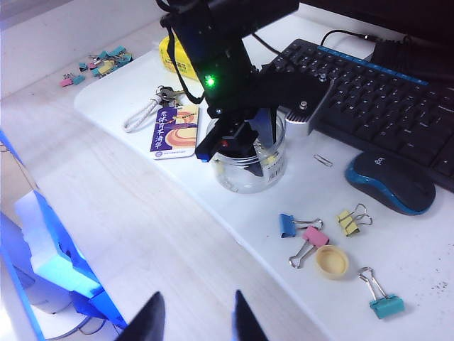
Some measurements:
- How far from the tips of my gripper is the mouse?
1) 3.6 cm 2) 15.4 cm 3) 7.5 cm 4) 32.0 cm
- 4
